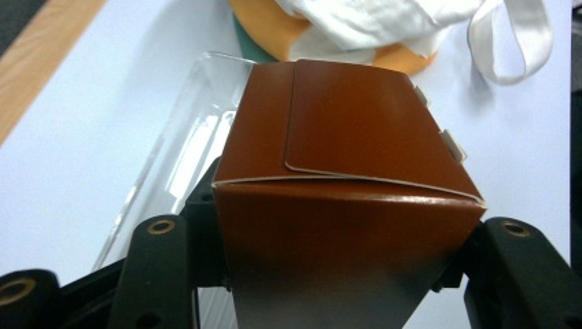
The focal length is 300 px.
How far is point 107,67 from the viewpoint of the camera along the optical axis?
0.304 m

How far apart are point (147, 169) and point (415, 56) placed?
10.40 inches

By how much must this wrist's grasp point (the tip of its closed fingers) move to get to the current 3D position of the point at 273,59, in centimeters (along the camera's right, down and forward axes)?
(-2.6, -10.2, 17.3)

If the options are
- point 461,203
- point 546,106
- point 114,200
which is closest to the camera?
point 461,203

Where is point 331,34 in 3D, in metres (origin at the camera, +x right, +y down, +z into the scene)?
(0.029, -0.094, 0.215)

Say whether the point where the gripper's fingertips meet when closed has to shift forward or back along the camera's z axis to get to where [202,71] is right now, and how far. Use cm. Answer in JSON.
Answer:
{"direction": "forward", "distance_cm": 11.2}

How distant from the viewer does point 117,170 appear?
0.266 meters

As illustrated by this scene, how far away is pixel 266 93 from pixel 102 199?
236mm

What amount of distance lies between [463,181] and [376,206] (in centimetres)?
2.1

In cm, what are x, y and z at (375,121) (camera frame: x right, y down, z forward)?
(2.2, -1.2, 7.9)

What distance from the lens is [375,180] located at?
0.062 metres

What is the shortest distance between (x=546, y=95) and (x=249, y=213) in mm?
356

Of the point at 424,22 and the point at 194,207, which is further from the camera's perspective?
the point at 424,22

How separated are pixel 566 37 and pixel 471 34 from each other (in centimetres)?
10.2

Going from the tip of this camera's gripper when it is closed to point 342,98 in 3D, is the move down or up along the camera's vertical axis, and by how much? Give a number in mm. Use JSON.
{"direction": "up", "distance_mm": 21}

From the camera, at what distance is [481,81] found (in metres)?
0.298

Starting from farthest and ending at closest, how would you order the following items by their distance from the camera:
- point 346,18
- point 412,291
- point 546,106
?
point 546,106 > point 346,18 > point 412,291

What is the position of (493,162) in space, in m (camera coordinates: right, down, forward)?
(0.184, -0.002, 0.269)

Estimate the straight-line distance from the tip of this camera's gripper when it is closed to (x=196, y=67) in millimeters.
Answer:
150

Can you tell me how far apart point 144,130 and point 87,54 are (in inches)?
4.66

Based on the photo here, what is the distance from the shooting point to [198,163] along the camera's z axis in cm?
26.7

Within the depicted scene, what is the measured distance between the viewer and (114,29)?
32.2 centimetres

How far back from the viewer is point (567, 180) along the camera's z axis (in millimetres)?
263

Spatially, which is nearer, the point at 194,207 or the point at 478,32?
the point at 194,207

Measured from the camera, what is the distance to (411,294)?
0.272 feet

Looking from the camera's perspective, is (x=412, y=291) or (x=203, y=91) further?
(x=203, y=91)

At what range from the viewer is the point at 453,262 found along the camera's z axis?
80 mm
